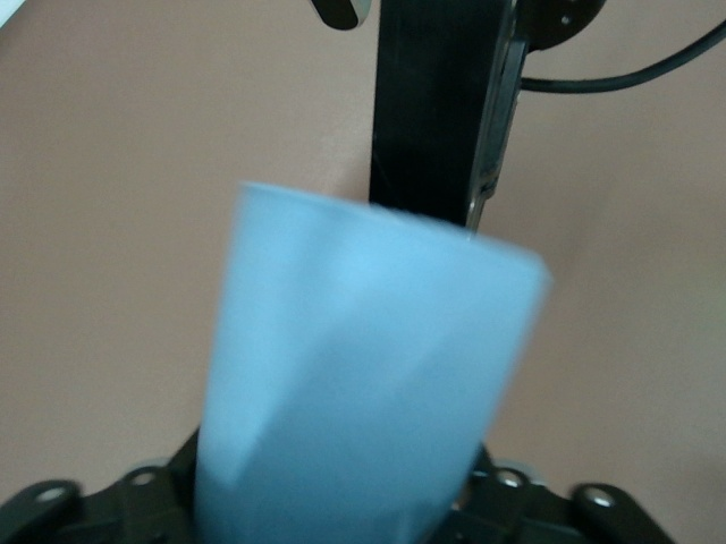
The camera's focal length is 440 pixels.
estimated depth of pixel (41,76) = 0.467m
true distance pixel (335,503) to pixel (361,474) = 0.009m
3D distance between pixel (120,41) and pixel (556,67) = 0.511m
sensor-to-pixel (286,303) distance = 0.083m
